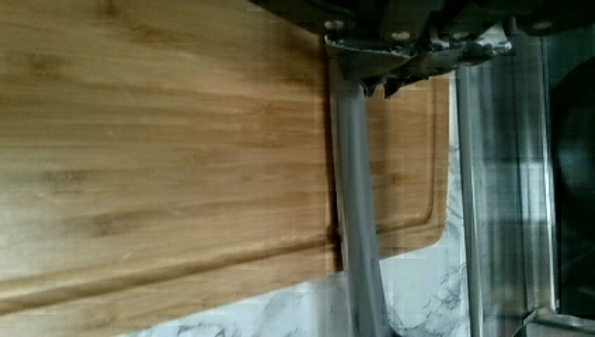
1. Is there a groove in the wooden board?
Yes, a groove runs along near the board's edge.
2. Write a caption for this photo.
A dark gripper and a long grey object above a wooden board on a marbled surface.
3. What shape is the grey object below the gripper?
Long and narrow
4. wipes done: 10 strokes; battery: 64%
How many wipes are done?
10 strokes of wiping are done.
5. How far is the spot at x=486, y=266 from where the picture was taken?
roughly 0.332 m
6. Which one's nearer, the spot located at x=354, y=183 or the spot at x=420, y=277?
the spot located at x=354, y=183
